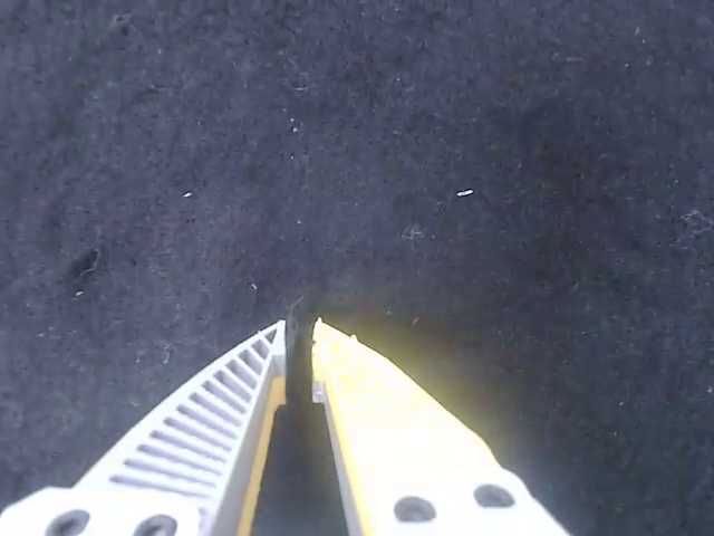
The camera depth at the spot at (560, 166) is 14.9 centimetres.
The spot at (211, 305) appears at a camera distance of 13.5 centimetres.
From the viewpoint of this photo, the spot at (498, 487) is 7.6 centimetres away.
Between the spot at (211, 305) and the spot at (401, 137), the distance is 7.0 centimetres.
Measured from the camera, the spot at (401, 137) is 14.5 centimetres away.
